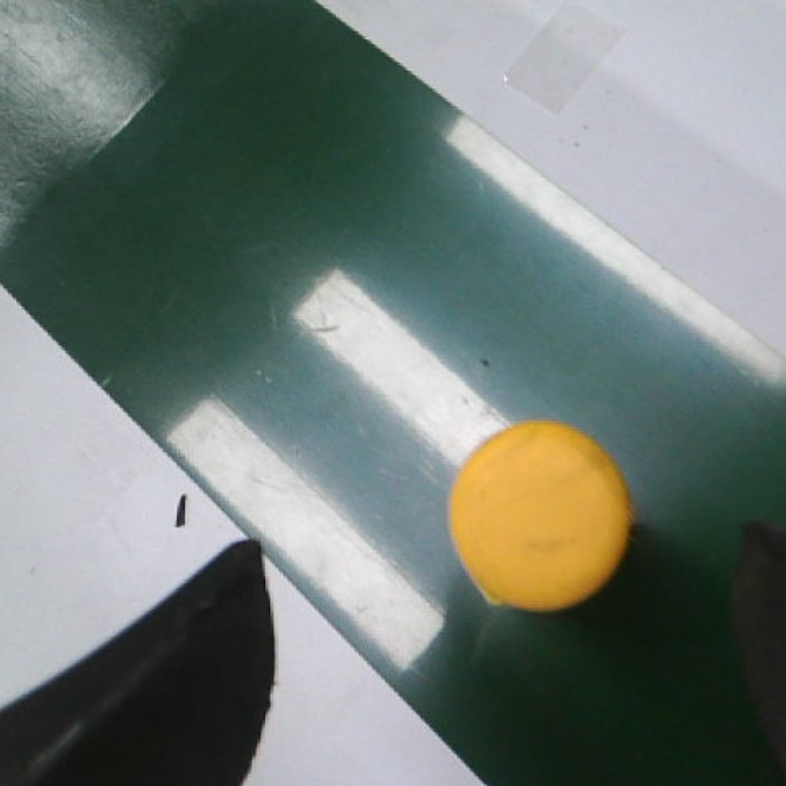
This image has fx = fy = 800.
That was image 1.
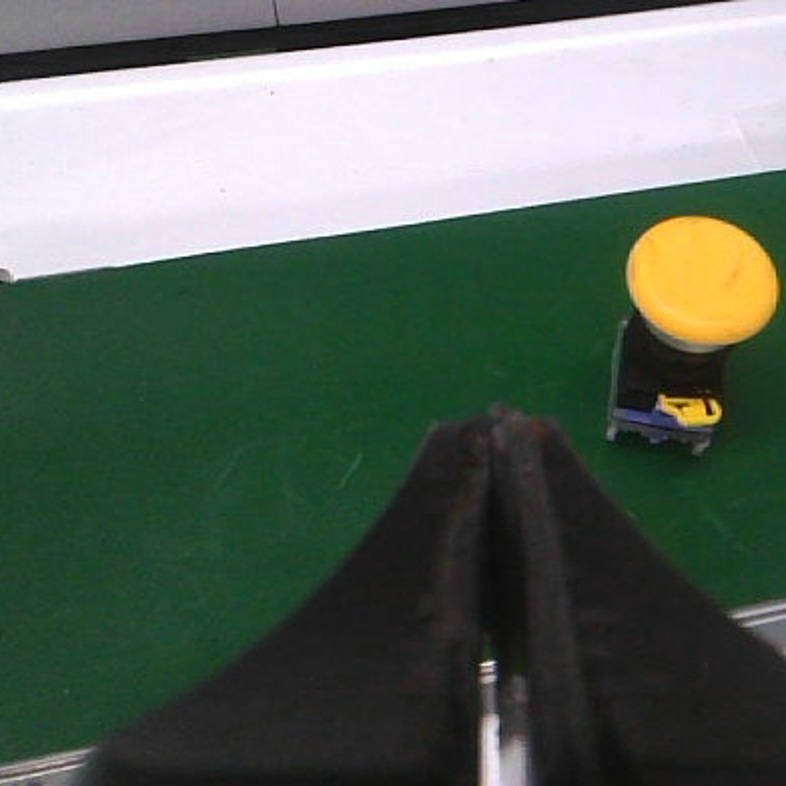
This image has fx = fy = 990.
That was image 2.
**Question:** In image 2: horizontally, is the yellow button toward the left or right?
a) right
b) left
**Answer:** a) right

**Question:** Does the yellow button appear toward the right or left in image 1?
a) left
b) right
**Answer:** b) right

